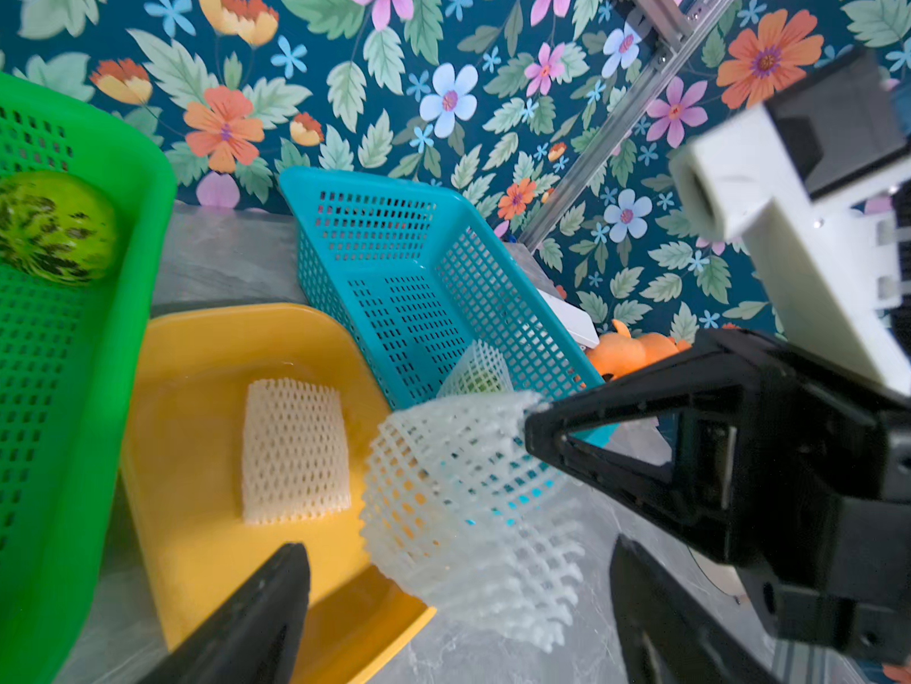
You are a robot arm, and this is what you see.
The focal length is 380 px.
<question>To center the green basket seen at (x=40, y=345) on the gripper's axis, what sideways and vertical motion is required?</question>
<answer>Left 295 mm, down 31 mm.</answer>
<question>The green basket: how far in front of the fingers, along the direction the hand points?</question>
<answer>172 mm.</answer>
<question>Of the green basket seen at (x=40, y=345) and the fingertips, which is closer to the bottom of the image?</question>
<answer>The fingertips.</answer>
